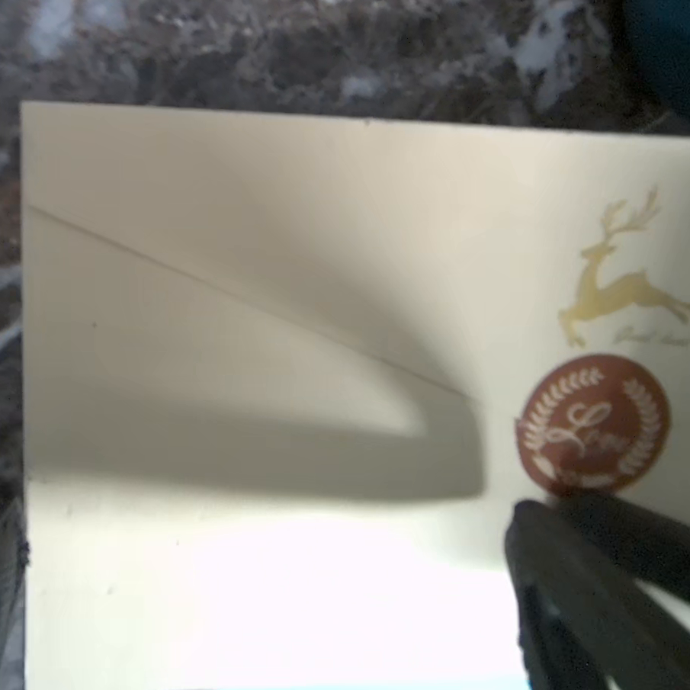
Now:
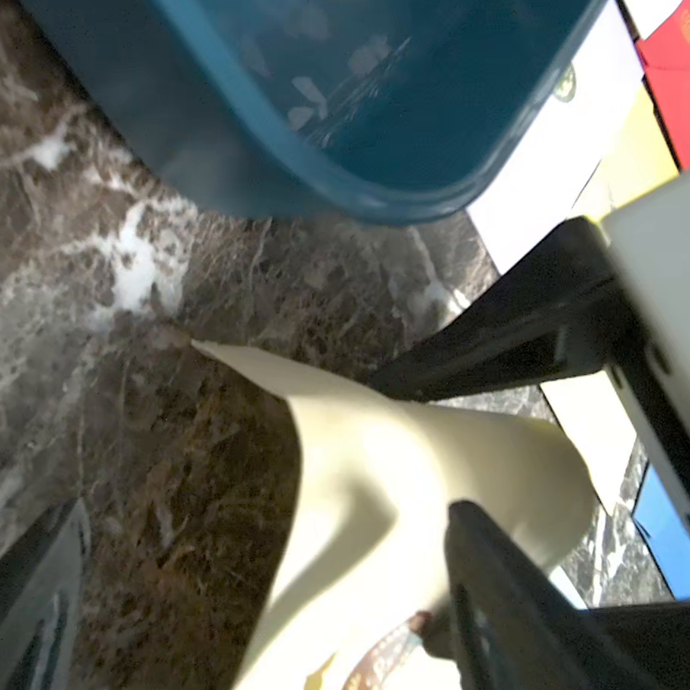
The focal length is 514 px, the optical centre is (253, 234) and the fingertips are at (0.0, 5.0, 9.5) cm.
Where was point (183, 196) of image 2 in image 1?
[612, 33]
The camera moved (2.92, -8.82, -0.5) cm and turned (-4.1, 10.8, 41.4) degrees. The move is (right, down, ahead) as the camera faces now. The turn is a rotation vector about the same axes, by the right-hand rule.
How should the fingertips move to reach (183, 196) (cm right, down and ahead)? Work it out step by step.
In image 1: (612, 33)
Lens distortion: small
With the camera's turn undone = (612, 33) rotated by (4.1, -10.8, -41.4) degrees = (284, -142)
Disparity in y = -142 - 196 = -338 px
Pixels from centre = -142 - 234 = -376 px
Depth = (focal length * move down - pixels from centre * move ahead) / disparity = (514 * (-8.82) - (-376) * (-0.5)) / (-338) = (-4533.48 - 188) / (-338) = -4721.48 / (-338) = 14.0 cm
Right of the camera = (x - centre x) * depth / focal length = (183 - 253) * 14.0 / 514 = -1.9 cm
Down from the camera = (y - centre y) * depth / focal length = (196 - 234) * 14.0 / 514 = -1.0 cm
From the fingertips = (right, down, depth) - fingertips = (-1.9, -1.0, 14.0) - (0.0, 5.0, 9.5) = (-1.9, -6.0, 4.5) cm
Between the fingers? no
